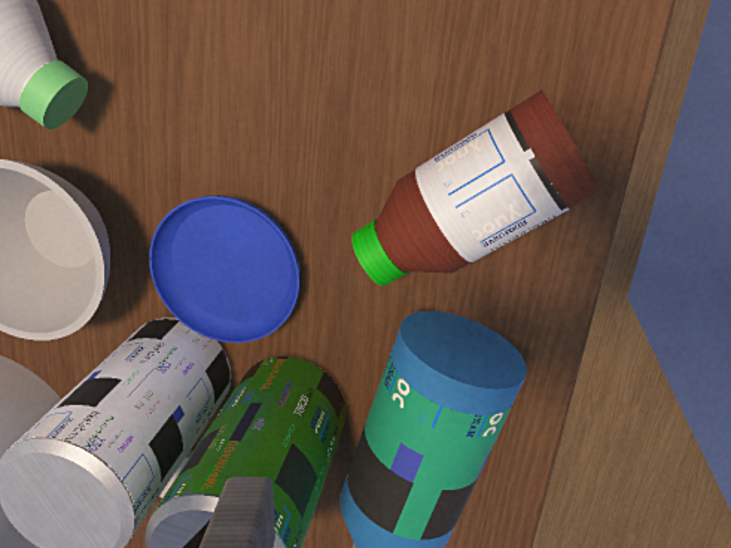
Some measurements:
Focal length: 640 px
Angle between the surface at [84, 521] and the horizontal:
0 deg
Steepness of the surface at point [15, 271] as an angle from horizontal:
56 deg
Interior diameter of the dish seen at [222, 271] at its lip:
8.2 centimetres
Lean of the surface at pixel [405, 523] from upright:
86 deg
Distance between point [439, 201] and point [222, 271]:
14.1 centimetres
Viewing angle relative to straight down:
25 deg
